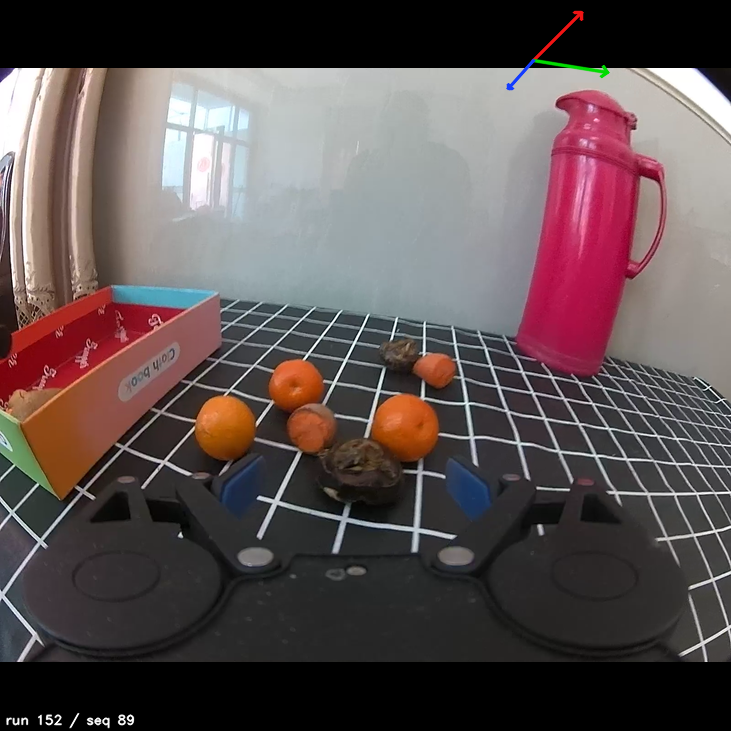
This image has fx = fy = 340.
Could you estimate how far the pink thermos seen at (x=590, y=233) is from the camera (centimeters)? 31.0
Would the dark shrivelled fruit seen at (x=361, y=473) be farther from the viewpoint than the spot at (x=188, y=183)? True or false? false
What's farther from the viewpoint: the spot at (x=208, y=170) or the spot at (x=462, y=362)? spot at (x=208, y=170)
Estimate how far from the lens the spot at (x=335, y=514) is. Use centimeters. 17.6
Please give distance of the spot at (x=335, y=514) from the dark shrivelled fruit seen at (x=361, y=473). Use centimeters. 3.0
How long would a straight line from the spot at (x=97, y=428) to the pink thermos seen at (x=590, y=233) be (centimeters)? 51.1
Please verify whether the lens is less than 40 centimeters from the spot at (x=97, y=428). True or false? true
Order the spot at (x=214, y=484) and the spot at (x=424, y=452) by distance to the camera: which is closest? spot at (x=214, y=484)
